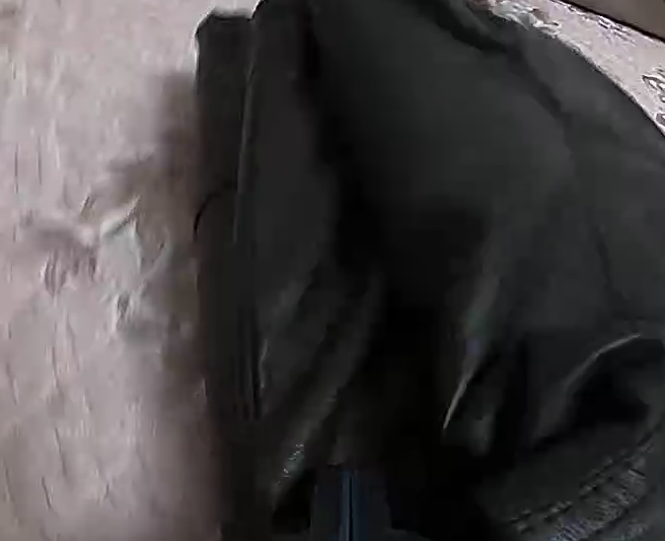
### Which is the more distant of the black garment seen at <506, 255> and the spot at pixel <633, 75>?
spot at pixel <633, 75>

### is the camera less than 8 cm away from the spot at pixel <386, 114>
No.

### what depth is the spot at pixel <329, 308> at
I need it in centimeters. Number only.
14.1

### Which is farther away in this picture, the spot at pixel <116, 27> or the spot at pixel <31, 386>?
spot at pixel <116, 27>

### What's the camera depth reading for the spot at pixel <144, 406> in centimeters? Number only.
16.9

